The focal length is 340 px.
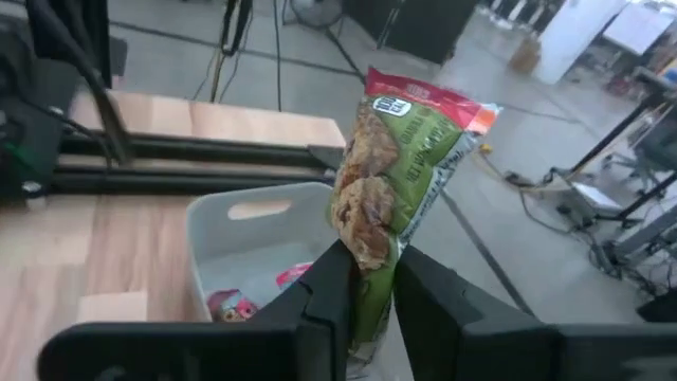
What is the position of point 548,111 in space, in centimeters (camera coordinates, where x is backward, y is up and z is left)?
(-392.9, 92.6, -242.3)

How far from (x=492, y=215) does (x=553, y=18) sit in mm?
3429

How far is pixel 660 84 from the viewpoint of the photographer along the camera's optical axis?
2.058 meters

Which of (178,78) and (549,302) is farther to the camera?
(178,78)

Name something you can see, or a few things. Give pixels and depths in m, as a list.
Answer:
- green-red bar (397,174): 0.089 m
- white tub (249,229): 0.317 m

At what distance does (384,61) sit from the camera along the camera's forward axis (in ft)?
10.672

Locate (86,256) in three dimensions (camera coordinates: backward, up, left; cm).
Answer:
(-28.7, -5.4, 21.3)

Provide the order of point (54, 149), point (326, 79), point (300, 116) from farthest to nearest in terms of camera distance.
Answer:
point (326, 79) > point (300, 116) > point (54, 149)

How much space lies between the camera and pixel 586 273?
1972mm

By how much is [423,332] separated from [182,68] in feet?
7.543

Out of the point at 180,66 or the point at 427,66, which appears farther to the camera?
the point at 427,66

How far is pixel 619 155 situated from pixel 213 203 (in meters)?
3.682

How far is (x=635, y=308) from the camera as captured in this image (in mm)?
1899

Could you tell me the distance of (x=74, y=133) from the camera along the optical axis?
1.121 ft

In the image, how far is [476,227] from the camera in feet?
6.247

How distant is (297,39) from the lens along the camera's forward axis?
117.70 inches

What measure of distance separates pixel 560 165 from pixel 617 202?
51.2 cm

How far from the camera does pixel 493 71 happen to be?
433.0cm
